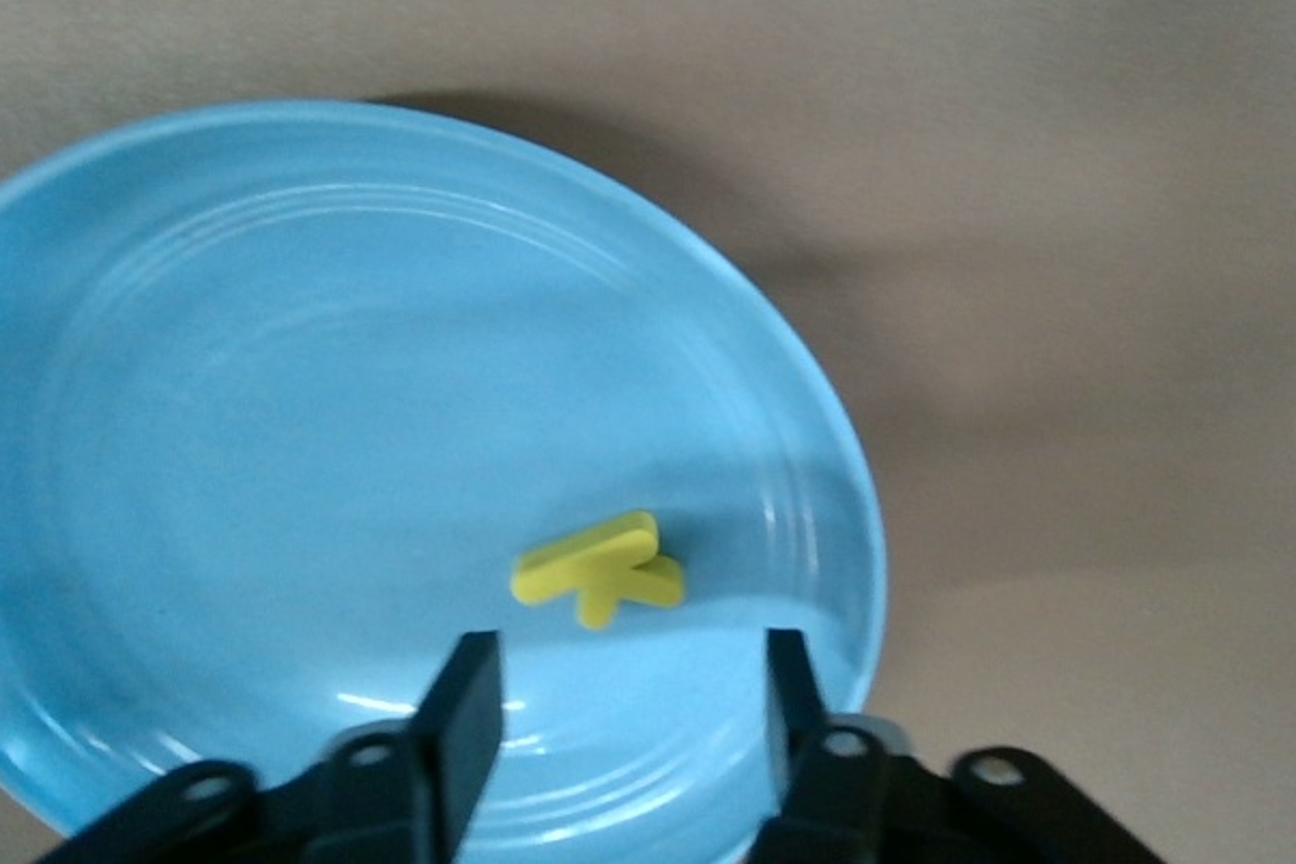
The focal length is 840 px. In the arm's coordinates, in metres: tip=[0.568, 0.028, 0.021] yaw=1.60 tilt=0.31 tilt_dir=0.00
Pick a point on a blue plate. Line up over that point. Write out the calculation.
Blue plate: at (327, 357)
Going straight down, the gripper lands at: (638, 612)
Gap right in the picture ~ -0.060 m
Gap up in the picture ~ 0.058 m
Picture right, in the arm's axes = (cos(yaw), sin(yaw)) = (cos(1.60), sin(1.60)) = (-0.029, 1.000)
Picture up, in the arm's axes = (-sin(yaw), cos(yaw)) = (-1.000, -0.029)
Move = gap right * picture right + gap up * picture up = -0.060 * (-0.029, 1.000) + 0.058 * (-1.000, -0.029) = (-0.056, -0.062) m
Goal = tip + move = (0.568, 0.028) + (-0.056, -0.062) = (0.512, -0.034) m
Length of the move = sqrt((-0.056)**2 + (-0.062)**2) = 0.084 m
Lined up before the move (within 0.02 m)? 0.084 >= 0.02, so no
